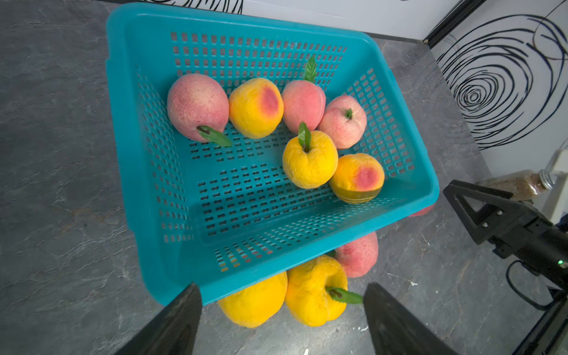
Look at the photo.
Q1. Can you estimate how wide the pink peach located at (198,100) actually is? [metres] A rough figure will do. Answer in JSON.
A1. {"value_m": 0.07}

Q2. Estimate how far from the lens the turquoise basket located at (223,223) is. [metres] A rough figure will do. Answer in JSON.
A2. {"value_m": 0.27}

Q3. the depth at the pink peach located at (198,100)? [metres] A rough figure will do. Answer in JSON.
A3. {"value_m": 0.22}

